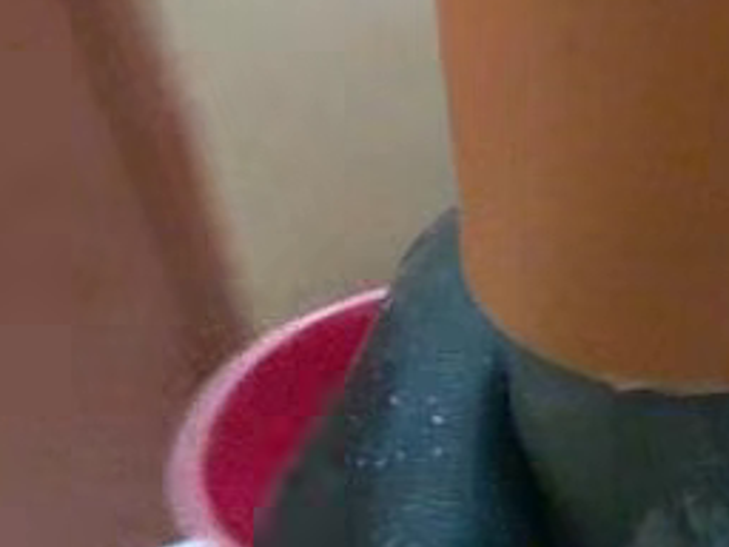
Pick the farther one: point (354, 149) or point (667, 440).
point (354, 149)
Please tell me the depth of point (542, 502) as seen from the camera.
2.7 inches
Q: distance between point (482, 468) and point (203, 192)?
32.8 inches
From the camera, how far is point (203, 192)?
34.9 inches
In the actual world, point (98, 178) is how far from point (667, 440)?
32.9 inches
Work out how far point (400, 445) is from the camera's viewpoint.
2.5 inches
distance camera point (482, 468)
2.5 inches
